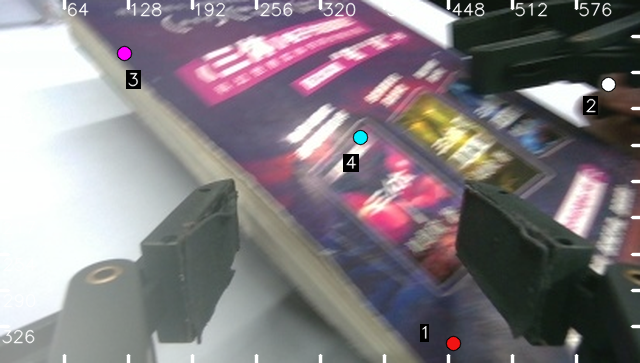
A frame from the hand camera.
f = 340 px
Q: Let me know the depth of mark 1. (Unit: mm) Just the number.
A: 82
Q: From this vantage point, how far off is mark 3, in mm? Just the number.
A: 135
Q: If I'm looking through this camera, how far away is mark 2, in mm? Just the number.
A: 187
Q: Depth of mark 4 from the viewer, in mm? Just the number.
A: 132
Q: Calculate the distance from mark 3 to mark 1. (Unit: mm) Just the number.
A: 154
